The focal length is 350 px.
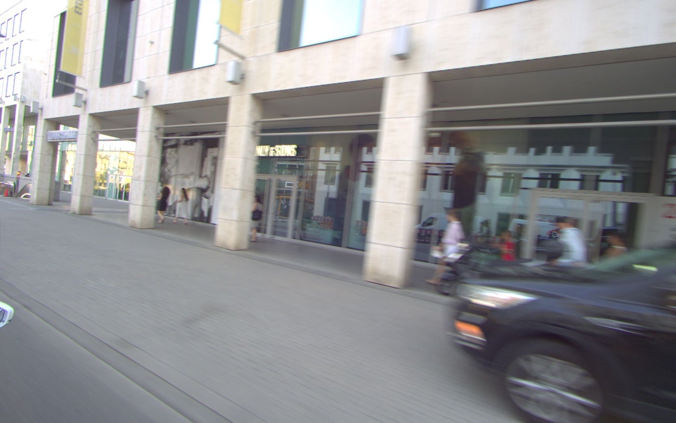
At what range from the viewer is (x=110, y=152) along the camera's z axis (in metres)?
34.2

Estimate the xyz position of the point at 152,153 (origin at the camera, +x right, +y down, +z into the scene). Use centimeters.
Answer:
(-673, -234, 1248)

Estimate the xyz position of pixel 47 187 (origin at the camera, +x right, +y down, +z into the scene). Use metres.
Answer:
(-15.17, -1.66, 18.03)

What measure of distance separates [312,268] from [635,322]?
6.52m

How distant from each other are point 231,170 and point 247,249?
7.24ft

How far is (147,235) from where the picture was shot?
37.2 ft

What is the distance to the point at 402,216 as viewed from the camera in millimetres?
7074

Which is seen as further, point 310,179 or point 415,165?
point 310,179

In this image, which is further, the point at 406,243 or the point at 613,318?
the point at 406,243

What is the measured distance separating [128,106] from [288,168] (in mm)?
7001

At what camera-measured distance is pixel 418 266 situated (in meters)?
10.3

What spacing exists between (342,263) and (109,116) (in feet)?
40.8

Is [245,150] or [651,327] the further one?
[245,150]

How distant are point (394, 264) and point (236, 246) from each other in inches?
189

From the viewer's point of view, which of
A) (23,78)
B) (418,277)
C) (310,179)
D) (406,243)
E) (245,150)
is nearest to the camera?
(406,243)

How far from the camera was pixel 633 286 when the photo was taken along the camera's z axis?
8.27ft

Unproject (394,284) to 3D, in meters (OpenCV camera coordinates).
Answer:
(1.13, 1.24, 7.10)

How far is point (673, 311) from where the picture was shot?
228 cm

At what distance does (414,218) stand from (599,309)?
190 inches

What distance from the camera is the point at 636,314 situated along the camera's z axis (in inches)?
95.3

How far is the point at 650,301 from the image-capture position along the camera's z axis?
2.40 meters

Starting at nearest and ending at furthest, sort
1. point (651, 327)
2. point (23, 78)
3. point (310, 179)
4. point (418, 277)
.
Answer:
point (651, 327), point (418, 277), point (310, 179), point (23, 78)

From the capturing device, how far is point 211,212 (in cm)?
1547
